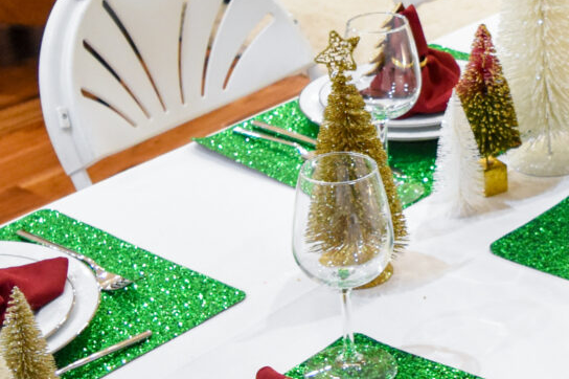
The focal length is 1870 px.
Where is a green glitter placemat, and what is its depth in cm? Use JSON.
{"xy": [290, 156], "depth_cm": 206.4}
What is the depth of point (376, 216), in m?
1.513
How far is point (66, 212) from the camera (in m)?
1.948
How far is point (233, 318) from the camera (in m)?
1.735
